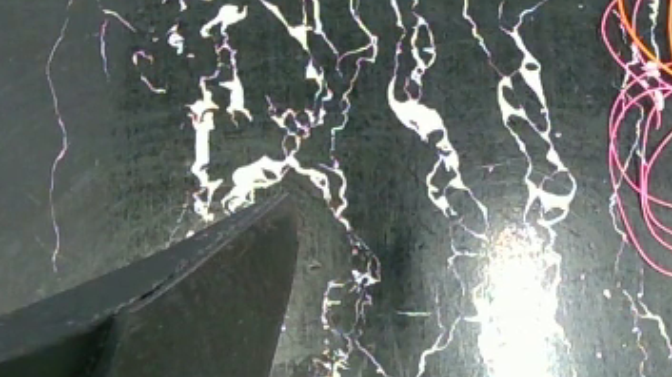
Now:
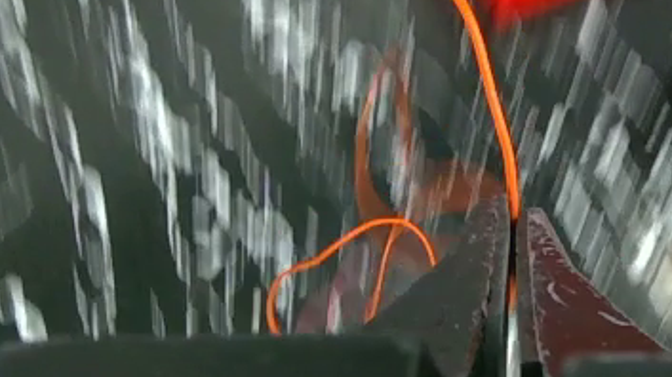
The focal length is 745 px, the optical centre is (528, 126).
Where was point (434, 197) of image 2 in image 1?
out of view
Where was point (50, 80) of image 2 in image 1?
out of view
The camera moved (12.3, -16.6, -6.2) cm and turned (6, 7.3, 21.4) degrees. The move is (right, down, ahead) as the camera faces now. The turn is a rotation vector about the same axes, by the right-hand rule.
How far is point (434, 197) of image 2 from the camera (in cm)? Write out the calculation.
Match in image 1: out of view, so can't triangulate
Estimated depth ≈ 52.4 cm
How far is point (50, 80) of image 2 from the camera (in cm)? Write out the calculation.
Match in image 1: out of view, so can't triangulate
Estimated depth ≈ 48.9 cm
